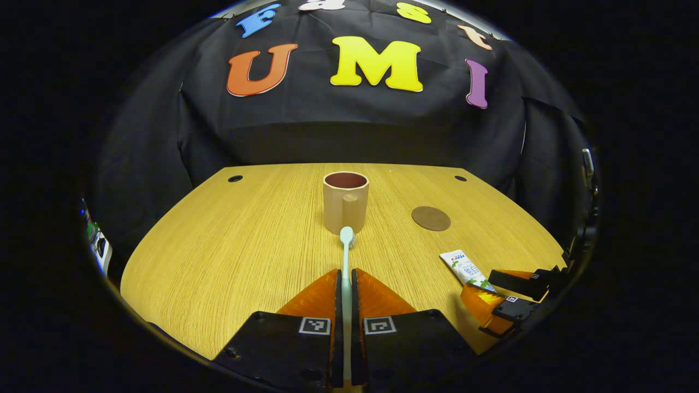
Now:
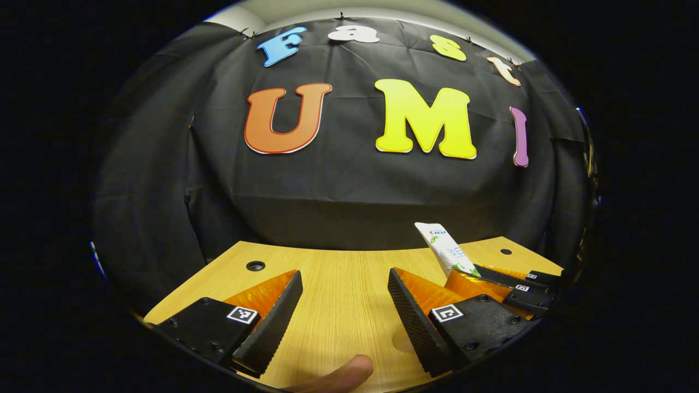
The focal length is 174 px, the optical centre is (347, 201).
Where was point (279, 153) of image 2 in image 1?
[253, 94]
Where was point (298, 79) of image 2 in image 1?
[270, 43]
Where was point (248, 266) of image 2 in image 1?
[229, 180]
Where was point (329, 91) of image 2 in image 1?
[295, 48]
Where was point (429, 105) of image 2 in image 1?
[379, 52]
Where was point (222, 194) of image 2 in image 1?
[210, 132]
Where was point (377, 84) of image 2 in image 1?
[334, 40]
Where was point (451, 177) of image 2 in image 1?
[396, 105]
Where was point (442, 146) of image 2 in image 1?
[388, 81]
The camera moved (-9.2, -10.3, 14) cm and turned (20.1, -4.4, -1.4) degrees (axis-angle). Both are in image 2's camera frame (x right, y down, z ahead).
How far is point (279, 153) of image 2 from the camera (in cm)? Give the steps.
Match in image 1: (253, 94)
Lens distortion: too large to triangulate
Estimated depth: about 45.9 cm
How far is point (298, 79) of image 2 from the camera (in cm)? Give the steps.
Match in image 1: (270, 43)
Lens distortion: too large to triangulate
Estimated depth: about 44.2 cm
